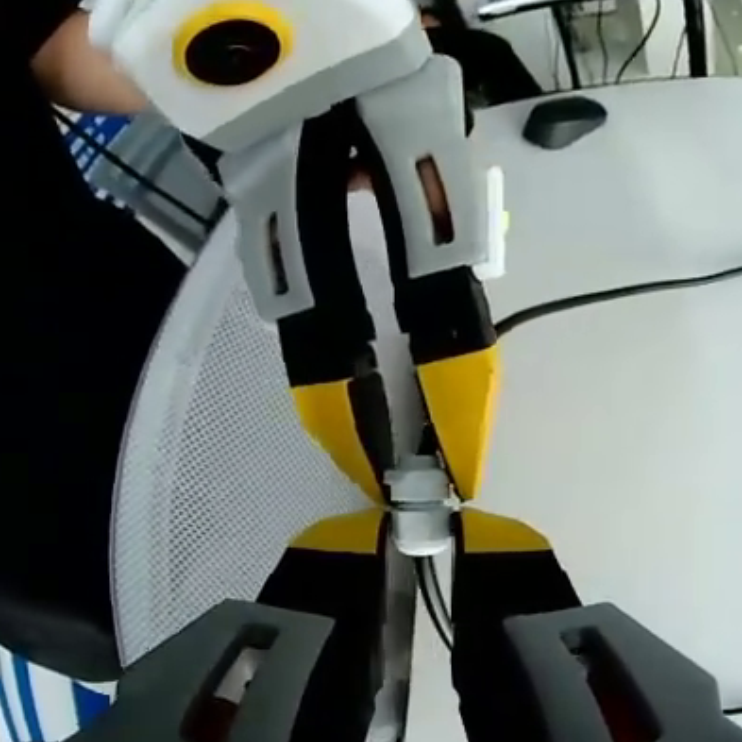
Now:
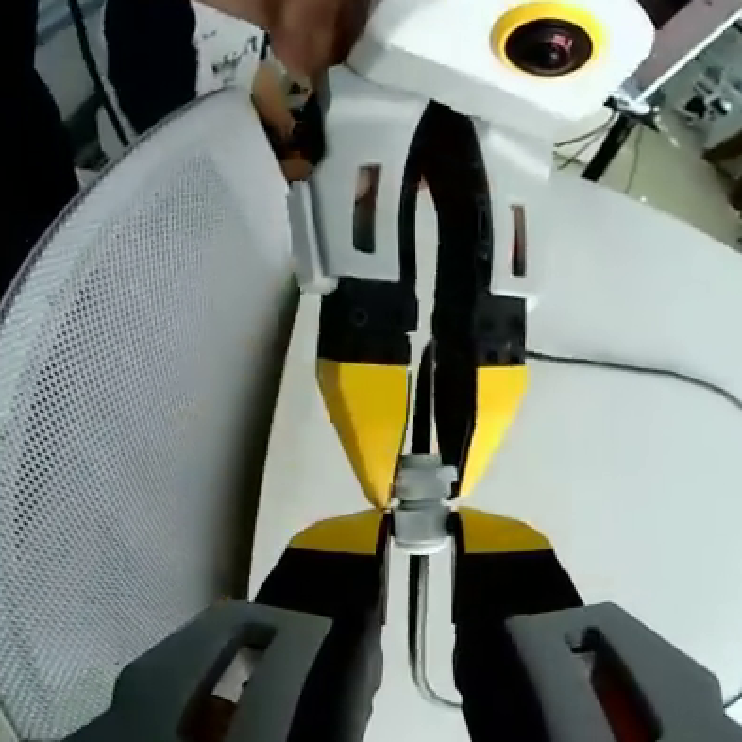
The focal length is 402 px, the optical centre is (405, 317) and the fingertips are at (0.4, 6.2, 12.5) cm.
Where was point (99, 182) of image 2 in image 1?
[198, 258]
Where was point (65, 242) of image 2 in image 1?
[182, 314]
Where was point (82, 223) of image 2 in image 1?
[194, 293]
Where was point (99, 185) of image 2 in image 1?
[200, 261]
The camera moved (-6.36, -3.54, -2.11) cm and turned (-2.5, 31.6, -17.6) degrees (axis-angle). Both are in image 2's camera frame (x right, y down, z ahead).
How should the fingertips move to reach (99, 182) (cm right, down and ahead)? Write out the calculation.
Match in image 1: (198, 258)
Lens distortion: too large to triangulate
Depth ≈ 16.3 cm
Right of the camera ≈ -16.8 cm
Down from the camera ≈ -7.4 cm
Offset = (right, down, depth) − fingertips = (-16.8, -7.4, 16.3) − (0.4, 6.2, 12.5) = (-17.2, -13.6, 3.8) cm
If I closed now, would that point be between the fingertips? no
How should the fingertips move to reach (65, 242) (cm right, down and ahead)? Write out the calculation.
Match in image 1: (182, 314)
Lens distortion: too large to triangulate
Depth ≈ 14.7 cm
Right of the camera ≈ -17.4 cm
Down from the camera ≈ -3.8 cm
Offset = (right, down, depth) − fingertips = (-17.4, -3.8, 14.7) − (0.4, 6.2, 12.5) = (-17.8, -10.0, 2.2) cm
If I closed now, would that point be between the fingertips? no
